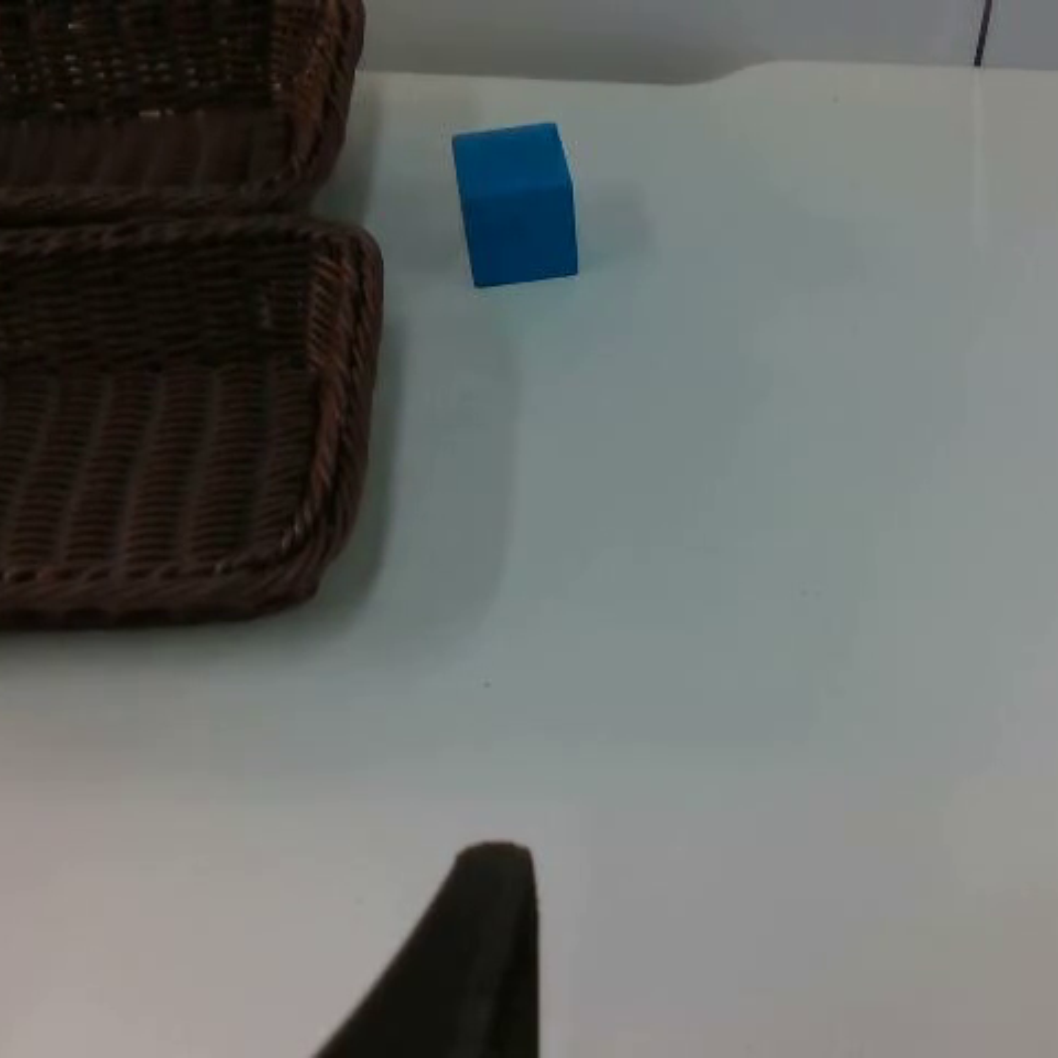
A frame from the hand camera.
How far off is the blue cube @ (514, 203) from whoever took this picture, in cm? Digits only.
58.4

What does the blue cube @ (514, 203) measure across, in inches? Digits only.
2.0

